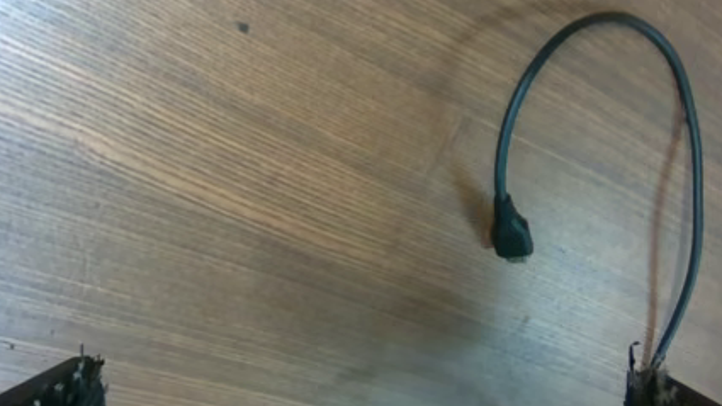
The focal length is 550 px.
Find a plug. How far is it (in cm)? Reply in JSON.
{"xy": [513, 245], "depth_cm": 32.0}
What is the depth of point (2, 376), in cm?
26.0
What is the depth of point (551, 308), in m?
0.34
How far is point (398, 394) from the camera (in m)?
0.33
